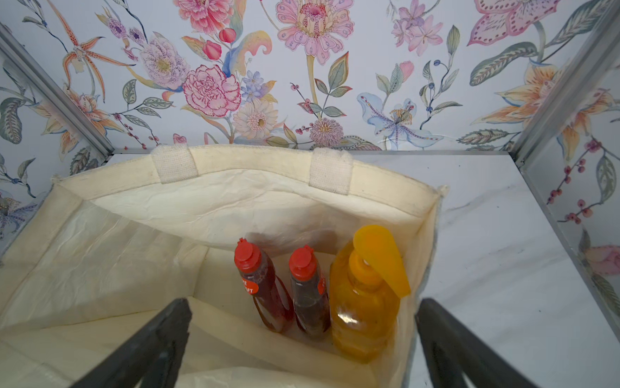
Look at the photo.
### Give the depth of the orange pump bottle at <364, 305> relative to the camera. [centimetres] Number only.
24.1

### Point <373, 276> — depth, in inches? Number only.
8.6

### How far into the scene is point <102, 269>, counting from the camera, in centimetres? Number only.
27.6

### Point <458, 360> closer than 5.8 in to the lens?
Yes.

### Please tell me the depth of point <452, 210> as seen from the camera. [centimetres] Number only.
50.4

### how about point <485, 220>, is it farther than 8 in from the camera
Yes.

